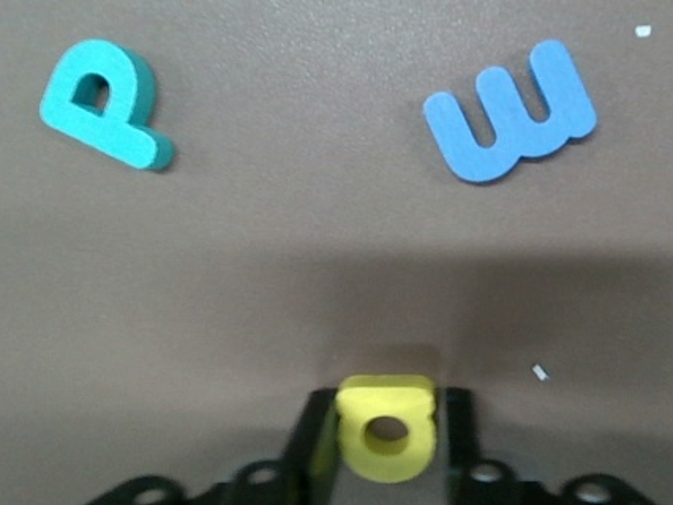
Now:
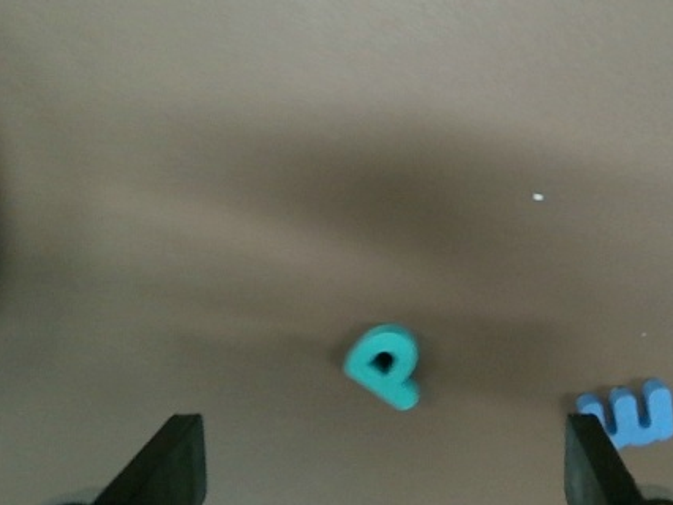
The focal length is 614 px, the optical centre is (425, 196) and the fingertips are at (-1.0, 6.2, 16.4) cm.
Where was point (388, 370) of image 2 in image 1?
[105, 104]
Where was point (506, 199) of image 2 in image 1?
out of view
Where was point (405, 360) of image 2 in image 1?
[124, 82]
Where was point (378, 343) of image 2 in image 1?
[82, 62]
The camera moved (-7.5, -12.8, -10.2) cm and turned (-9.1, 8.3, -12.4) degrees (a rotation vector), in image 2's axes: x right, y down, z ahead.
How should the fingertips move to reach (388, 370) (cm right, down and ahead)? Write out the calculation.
Match in image 1: (105, 104)
Lens distortion: small
Without the rotation = (105, 104) rotated by (9.1, -8.3, 12.4) degrees = (6, -101)
Parallax in y = -101 - 370 = -471 px
Pixels from centre = -101 - 196 = -297 px
Depth = (focal length * move down - pixels from centre * move ahead) / parallax = (614 * (-12.8) - (-297) * (-10.2)) / (-471) = (-7859.2 - 3029.4) / (-471) = -10888.6 / (-471) = 23.1 cm
Right of the camera = (x - centre x) * depth / focal length = (388 - 425) * 23.1 / 614 = -1.4 cm
Down from the camera = (y - centre y) * depth / focal length = (370 - 196) * 23.1 / 614 = 6.5 cm
From the fingertips = (right, down, depth) - fingertips = (-1.4, 6.5, 23.1) - (-1.0, 6.2, 16.4) = (-0.4, 0.3, 6.7) cm
Between the fingers? no
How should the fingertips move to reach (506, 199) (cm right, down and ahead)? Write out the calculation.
Match in image 1: out of view, so can't triangulate
Estimated depth ~ 22.4 cm
Right of the camera = (x - centre x) * depth / focal length = (506 - 425) * 22.4 / 614 = 3.0 cm
Down from the camera = (y - centre y) * depth / focal length = (199 - 196) * 22.4 / 614 = 0.1 cm
From the fingertips = (right, down, depth) - fingertips = (3.0, 0.1, 22.4) - (-1.0, 6.2, 16.4) = (4.0, -6.1, 6.0) cm
Between the fingers? no
